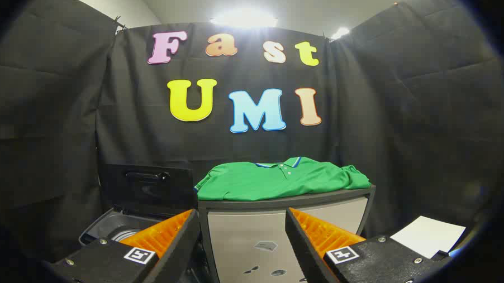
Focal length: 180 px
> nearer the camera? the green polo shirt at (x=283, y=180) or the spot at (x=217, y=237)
The spot at (x=217, y=237)
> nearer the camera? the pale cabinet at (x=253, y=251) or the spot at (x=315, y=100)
The pale cabinet at (x=253, y=251)
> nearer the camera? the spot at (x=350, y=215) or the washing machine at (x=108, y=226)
The spot at (x=350, y=215)
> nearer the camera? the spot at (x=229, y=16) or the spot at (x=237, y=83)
The spot at (x=237, y=83)
